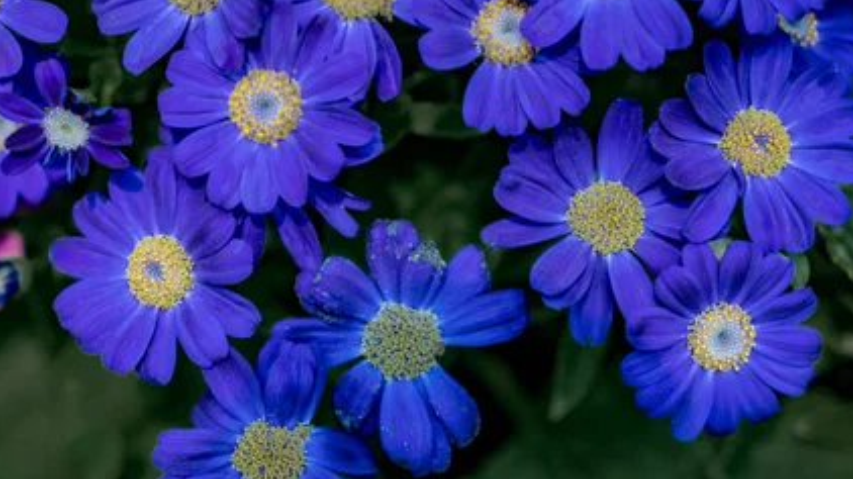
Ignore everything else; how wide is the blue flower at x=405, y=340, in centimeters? ~4.2 cm
